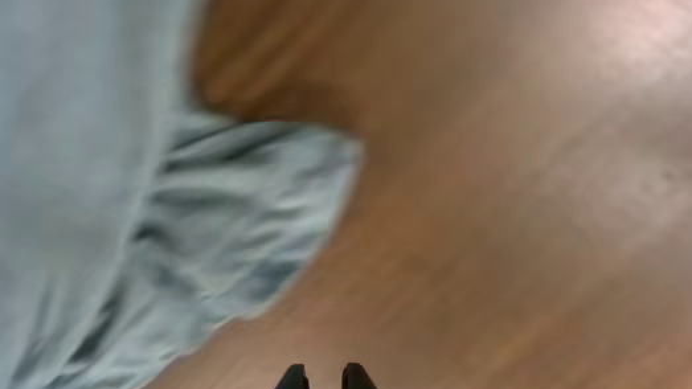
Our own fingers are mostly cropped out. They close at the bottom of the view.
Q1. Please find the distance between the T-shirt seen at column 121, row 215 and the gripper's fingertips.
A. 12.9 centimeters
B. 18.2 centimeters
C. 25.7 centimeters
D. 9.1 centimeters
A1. A.

